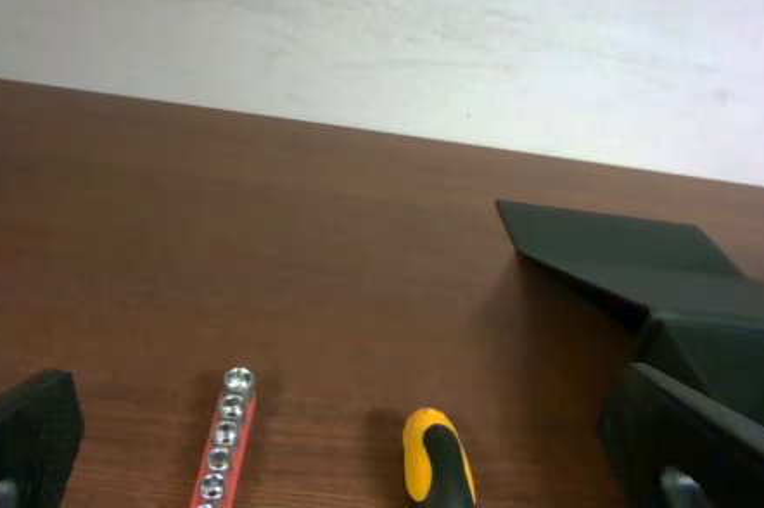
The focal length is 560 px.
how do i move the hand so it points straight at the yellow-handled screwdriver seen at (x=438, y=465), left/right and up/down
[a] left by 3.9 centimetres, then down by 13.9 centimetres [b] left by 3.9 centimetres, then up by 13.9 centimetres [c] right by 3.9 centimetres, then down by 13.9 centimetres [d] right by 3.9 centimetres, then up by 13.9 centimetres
c
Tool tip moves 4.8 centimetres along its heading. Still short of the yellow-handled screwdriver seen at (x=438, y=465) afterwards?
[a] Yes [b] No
a
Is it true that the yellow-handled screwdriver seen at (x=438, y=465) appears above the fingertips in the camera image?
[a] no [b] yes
a
